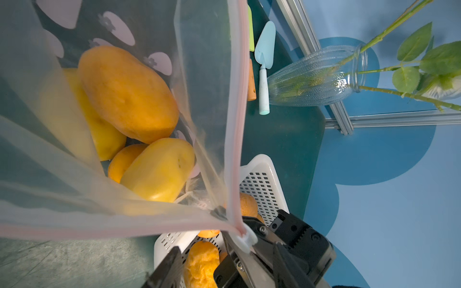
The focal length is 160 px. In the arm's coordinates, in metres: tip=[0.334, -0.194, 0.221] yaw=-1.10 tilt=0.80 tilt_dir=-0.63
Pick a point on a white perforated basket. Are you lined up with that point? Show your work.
White perforated basket: at (260, 184)
Spot straight below the gripper: (137, 176)
Gap right in the picture ~ 0.201 m
Gap up in the picture ~ -0.037 m
Picture right, in the arm's axes = (cos(yaw), sin(yaw)) = (cos(-1.10), sin(-1.10)) = (0.454, -0.891)
Picture up, in the arm's axes = (-sin(yaw), cos(yaw)) = (0.891, 0.454)
Move = gap right * picture right + gap up * picture up = 0.201 * (0.454, -0.891) + (-0.037) * (0.891, 0.454) = (0.058, -0.196) m
Goal = tip + move = (0.334, -0.194) + (0.058, -0.196) = (0.392, -0.390) m
Distance to move = sqrt(0.058**2 + (-0.196)**2) = 0.204 m
Lined up (within 0.02 m)? 0.204 >= 0.02, so no
